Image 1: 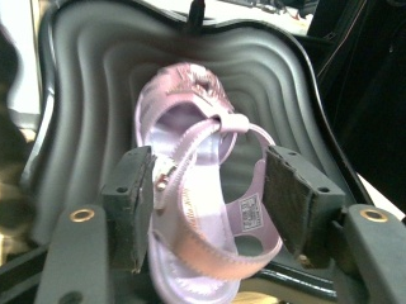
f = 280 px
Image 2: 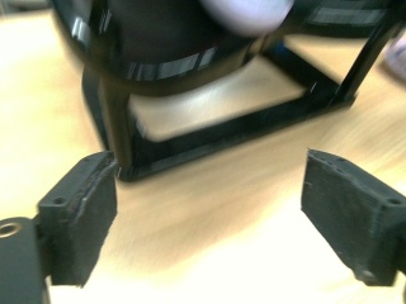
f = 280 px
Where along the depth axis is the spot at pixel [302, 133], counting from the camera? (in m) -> 0.274
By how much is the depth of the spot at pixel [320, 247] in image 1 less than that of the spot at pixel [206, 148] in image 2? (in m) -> 0.155
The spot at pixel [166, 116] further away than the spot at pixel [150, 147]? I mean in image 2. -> Yes.
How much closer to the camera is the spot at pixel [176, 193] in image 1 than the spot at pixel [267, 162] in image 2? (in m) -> 0.126
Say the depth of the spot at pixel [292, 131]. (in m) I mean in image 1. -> 0.279
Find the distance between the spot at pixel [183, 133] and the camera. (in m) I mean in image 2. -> 0.244
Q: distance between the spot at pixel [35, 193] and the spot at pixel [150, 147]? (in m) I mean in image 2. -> 0.094
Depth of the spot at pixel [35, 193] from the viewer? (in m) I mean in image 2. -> 0.200
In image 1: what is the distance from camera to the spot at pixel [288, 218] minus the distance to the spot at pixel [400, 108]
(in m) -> -0.498
